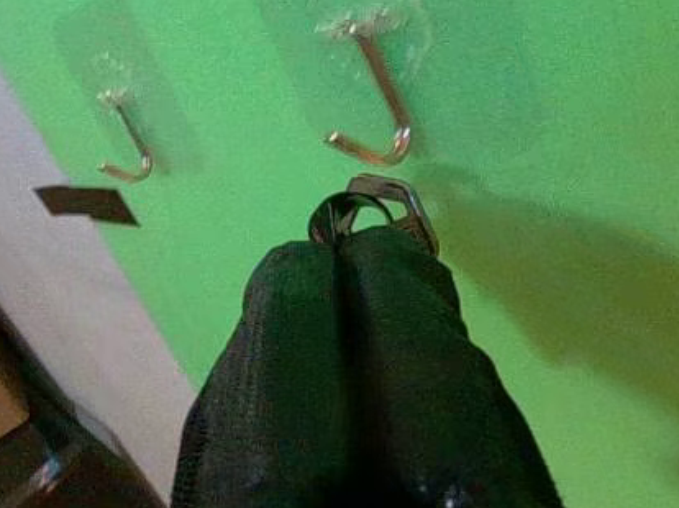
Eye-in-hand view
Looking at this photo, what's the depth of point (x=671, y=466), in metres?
Roughly 0.129 metres.
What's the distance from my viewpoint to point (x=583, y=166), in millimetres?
Roughly 100 millimetres.
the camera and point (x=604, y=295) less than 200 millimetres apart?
Yes.
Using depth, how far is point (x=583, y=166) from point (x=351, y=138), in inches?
Roughly 1.8 inches.
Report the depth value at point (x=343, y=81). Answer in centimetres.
Roughly 12.1 centimetres.
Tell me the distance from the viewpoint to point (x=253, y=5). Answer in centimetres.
Roughly 12.5 centimetres.
